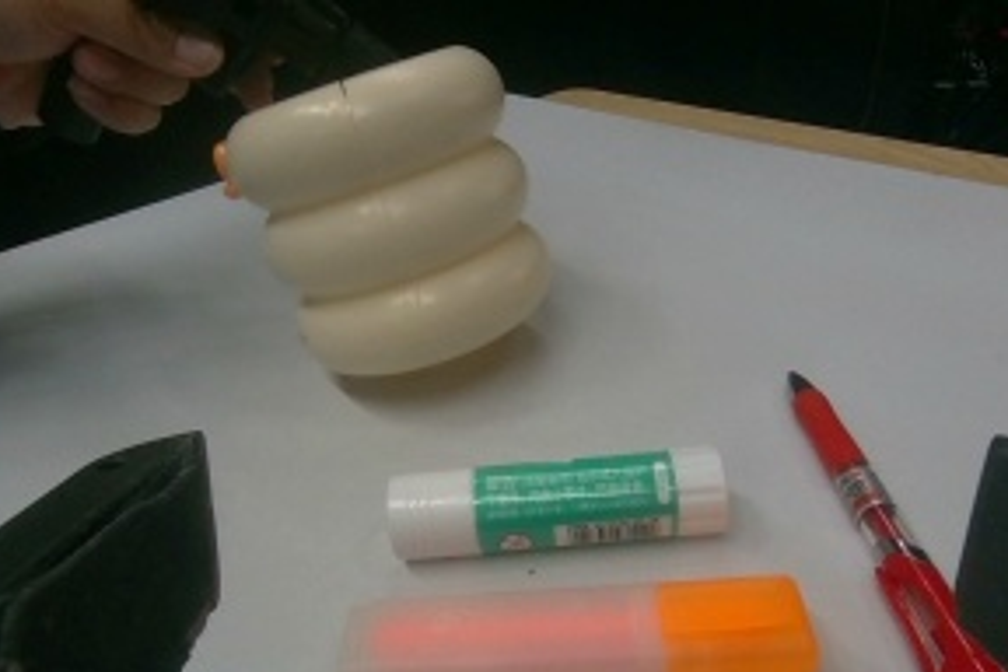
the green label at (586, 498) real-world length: 6cm.
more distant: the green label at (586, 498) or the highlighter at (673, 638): The green label.
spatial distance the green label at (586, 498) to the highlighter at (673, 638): 5cm.
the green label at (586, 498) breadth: 2cm.
